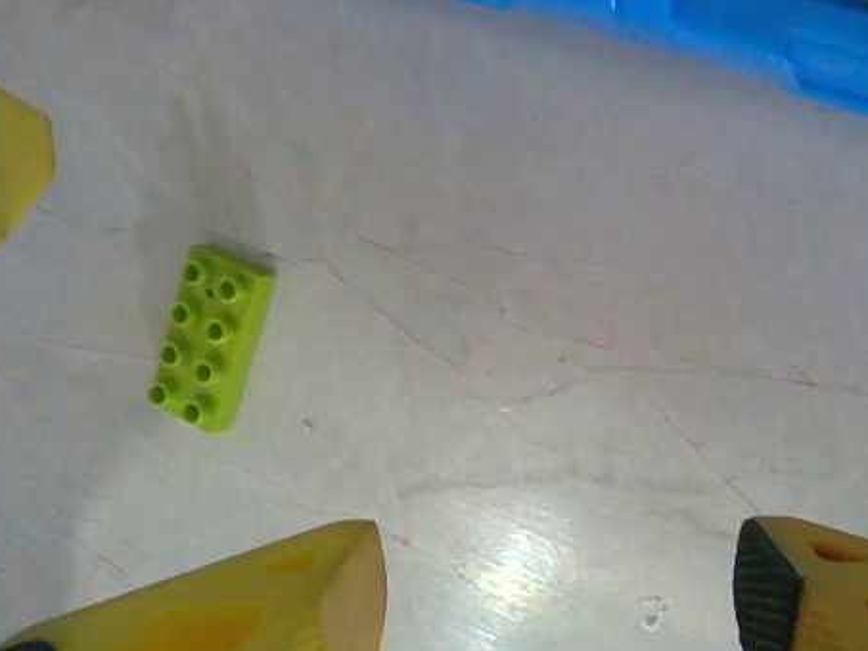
The left/right gap between the gripper fingers and the lego at (209, 337) measures 5 inches left.
The lego at (209, 337) is at a depth of 11 inches.
